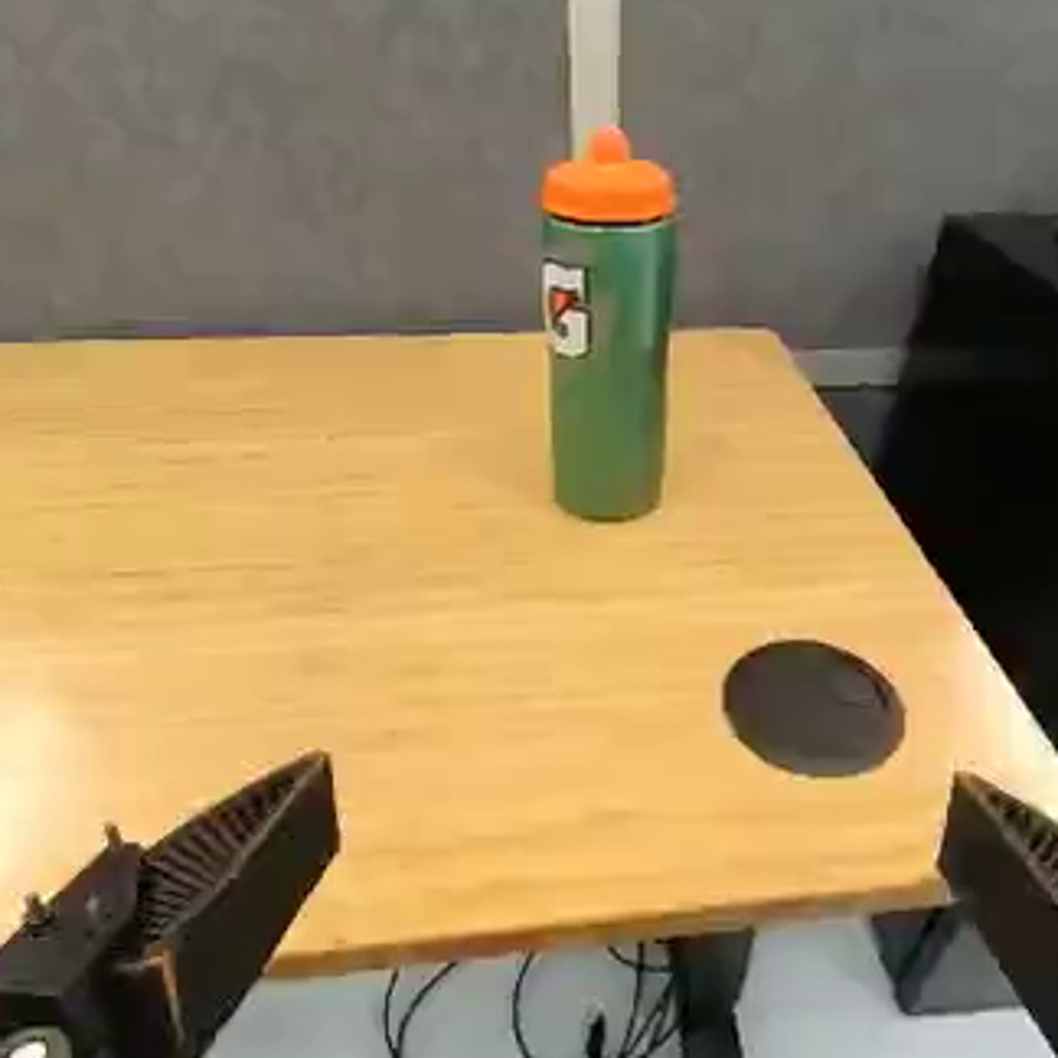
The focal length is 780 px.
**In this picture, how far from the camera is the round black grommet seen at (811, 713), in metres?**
0.412 m, roughly.

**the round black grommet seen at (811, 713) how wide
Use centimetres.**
Around 9.6 cm, I'd say.

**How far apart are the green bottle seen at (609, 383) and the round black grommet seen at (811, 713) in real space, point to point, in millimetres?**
They're about 226 mm apart.

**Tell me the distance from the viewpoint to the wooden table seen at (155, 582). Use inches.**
It's 18.5 in away.

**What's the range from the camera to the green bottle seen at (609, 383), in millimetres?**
Roughly 465 mm.

